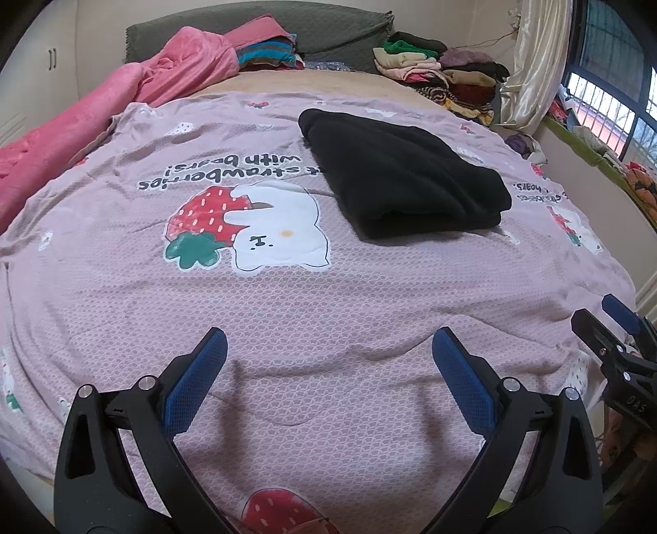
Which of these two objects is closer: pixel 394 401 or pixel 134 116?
pixel 394 401

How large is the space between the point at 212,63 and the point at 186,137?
3.058ft

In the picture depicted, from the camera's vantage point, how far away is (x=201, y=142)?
0.318 metres

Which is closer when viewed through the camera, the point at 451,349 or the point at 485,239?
the point at 451,349

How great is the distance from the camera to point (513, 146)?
1189 mm

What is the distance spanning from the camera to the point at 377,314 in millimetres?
164

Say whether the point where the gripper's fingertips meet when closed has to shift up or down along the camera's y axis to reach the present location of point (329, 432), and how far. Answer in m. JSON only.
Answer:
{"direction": "down", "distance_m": 0.057}

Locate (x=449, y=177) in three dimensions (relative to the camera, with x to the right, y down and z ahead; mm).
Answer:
(122, -85, 224)

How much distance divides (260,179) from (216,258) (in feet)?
0.407

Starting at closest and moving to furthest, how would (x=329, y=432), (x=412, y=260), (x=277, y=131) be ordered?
1. (x=329, y=432)
2. (x=412, y=260)
3. (x=277, y=131)

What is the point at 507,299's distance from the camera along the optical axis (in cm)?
18.1

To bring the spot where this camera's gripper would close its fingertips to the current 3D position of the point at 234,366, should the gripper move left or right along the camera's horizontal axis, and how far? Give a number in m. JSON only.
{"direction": "left", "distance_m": 0.053}

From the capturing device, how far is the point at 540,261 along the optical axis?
0.227 meters

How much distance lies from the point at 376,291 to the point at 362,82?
1306mm

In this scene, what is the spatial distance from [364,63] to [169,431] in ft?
7.285

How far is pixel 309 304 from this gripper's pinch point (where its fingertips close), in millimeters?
36

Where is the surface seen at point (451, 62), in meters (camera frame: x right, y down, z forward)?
(0.882, -1.426, 1.222)

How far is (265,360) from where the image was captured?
13.3 cm

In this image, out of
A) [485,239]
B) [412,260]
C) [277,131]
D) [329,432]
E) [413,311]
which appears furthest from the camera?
[277,131]

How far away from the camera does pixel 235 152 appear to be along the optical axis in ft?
0.998

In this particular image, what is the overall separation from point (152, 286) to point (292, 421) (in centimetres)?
13.6

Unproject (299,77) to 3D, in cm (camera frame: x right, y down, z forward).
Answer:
(-14.2, -93.1, 102.4)

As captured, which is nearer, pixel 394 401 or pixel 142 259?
pixel 394 401

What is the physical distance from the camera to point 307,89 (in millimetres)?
779

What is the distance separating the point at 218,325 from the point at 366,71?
84.78 inches

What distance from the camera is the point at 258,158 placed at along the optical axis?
0.298 meters

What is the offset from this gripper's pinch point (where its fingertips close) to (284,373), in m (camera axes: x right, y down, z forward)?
(-0.024, 0.028, 0.000)
